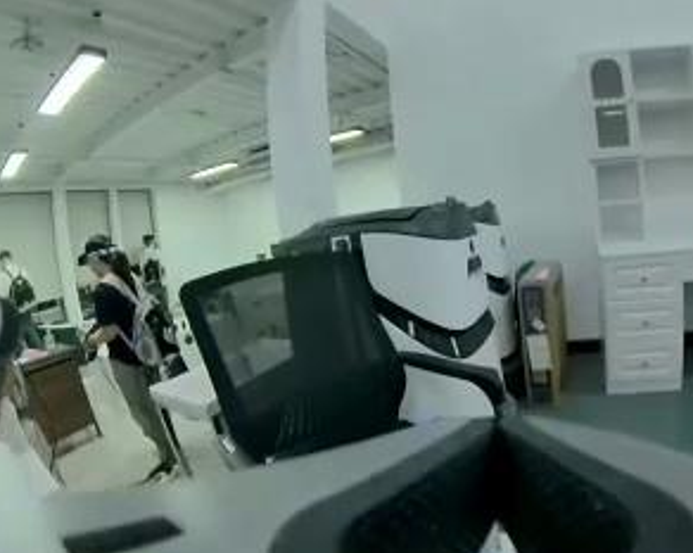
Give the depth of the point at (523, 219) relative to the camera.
approximately 6.5ft
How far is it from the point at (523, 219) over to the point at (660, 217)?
approximately 2.8ft
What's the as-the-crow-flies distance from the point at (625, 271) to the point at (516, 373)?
approximately 2.5ft
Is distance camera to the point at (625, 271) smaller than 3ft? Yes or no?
no
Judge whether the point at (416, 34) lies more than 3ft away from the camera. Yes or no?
yes
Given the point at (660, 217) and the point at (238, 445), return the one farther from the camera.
the point at (660, 217)
